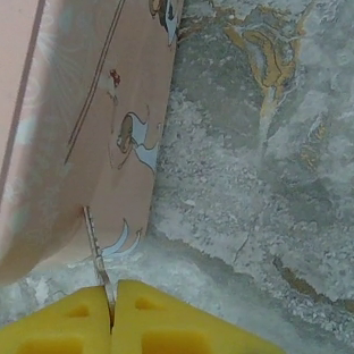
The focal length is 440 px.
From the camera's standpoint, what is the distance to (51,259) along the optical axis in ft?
0.319

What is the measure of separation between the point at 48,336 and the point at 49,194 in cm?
2.7

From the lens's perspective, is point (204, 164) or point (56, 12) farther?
point (204, 164)

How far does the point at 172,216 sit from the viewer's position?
161 mm

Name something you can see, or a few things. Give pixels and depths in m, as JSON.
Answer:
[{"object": "key", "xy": [94, 247], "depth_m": 0.104}]

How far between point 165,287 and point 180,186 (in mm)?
36

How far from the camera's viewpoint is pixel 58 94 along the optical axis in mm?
82

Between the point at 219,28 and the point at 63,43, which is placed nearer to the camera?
the point at 63,43

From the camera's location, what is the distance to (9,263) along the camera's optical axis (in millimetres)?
78

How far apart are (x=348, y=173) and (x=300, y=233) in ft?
0.079

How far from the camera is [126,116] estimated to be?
0.123 m

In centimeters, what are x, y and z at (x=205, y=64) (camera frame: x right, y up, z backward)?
(1.0, 4.1, -16.2)

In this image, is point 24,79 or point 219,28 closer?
point 24,79

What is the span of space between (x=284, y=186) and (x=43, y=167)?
93 millimetres

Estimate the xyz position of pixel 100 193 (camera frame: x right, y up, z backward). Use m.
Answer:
(-0.020, -0.004, -0.113)

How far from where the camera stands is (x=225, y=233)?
0.157 meters

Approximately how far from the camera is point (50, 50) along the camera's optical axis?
79mm

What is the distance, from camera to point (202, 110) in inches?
6.36
